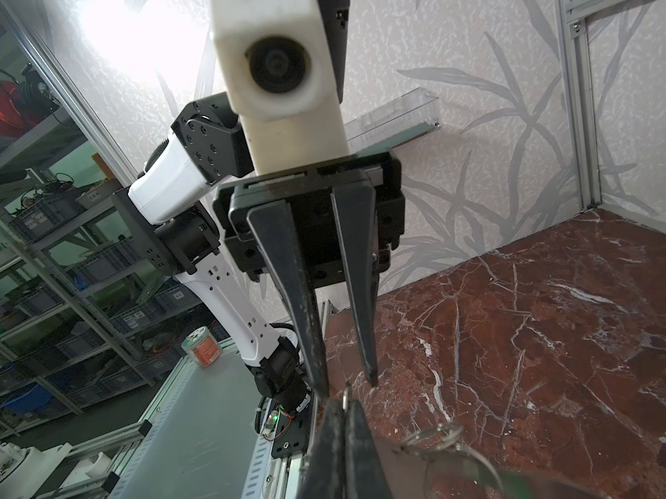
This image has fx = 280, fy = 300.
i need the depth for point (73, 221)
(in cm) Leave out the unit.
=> 208.4
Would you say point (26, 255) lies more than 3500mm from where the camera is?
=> no
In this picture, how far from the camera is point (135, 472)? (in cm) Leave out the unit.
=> 63.9
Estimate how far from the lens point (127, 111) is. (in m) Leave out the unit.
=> 0.684
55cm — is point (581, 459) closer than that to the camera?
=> yes
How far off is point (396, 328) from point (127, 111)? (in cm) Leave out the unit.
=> 78.9
